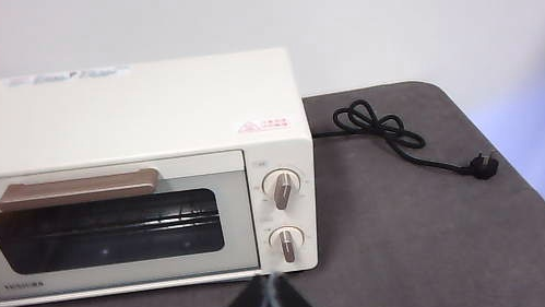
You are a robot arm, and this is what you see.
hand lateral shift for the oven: Left: 12.5 centimetres.
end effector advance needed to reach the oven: 30.6 centimetres.
